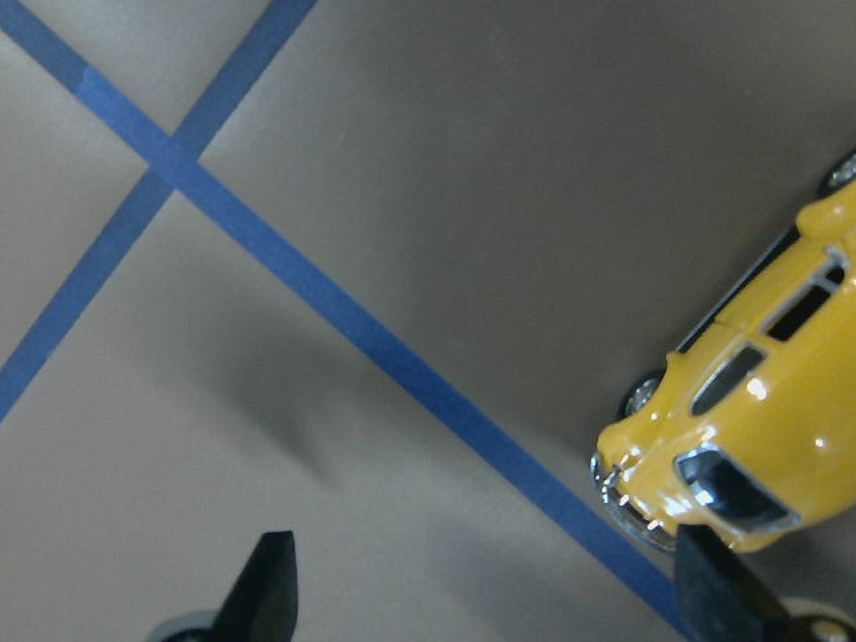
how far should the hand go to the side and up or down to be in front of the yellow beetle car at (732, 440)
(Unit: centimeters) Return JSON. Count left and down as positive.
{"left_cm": -5.4, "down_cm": -3.4}
